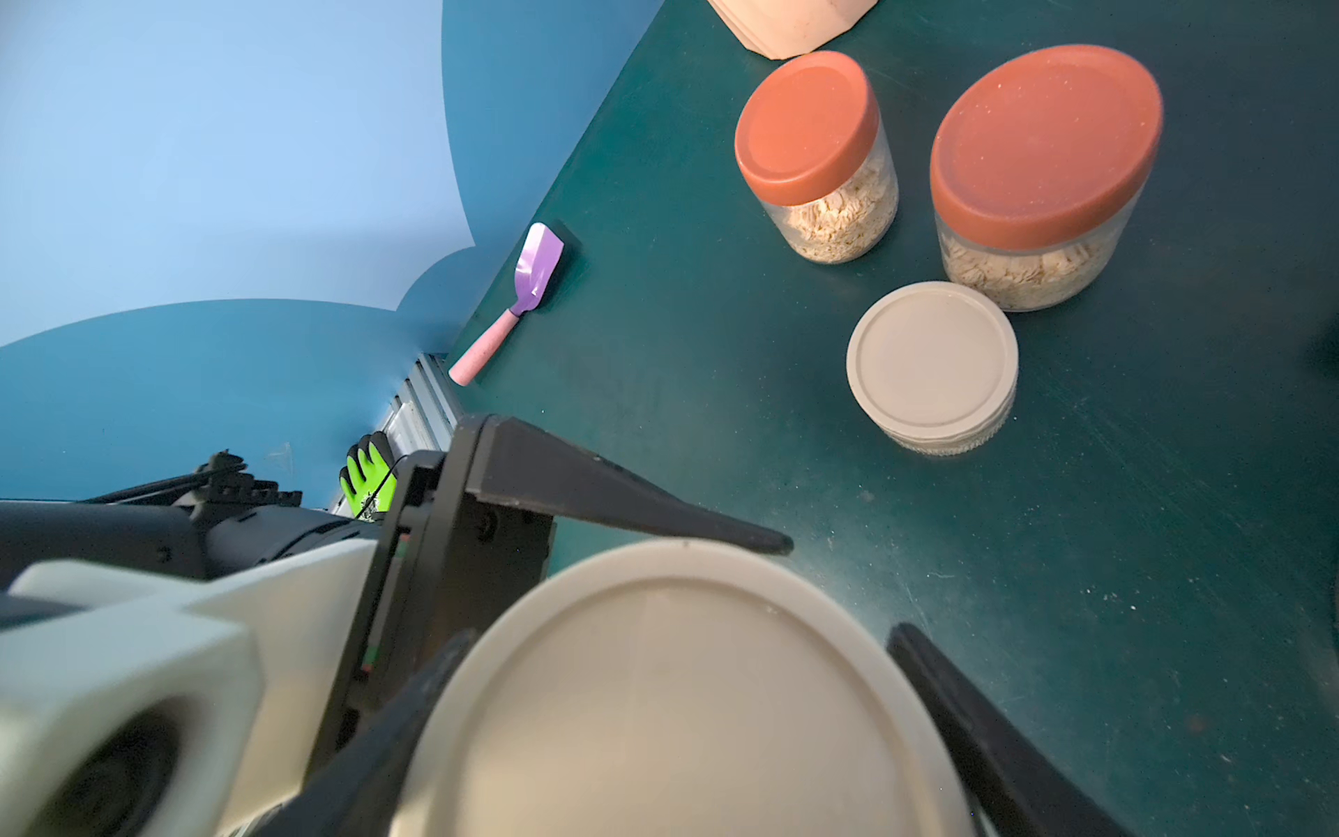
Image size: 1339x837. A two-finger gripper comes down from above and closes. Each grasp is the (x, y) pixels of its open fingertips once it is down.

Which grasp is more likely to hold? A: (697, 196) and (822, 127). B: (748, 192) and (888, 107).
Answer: B

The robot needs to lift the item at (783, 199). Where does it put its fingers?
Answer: [[748, 195], [884, 101]]

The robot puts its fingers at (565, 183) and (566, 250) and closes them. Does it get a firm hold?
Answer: No

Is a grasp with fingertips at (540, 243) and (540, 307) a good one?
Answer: No

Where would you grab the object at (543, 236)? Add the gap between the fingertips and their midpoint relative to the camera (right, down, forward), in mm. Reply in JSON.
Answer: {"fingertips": [[551, 299], [555, 226]], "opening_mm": 87, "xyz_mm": [-136, -140, 544]}

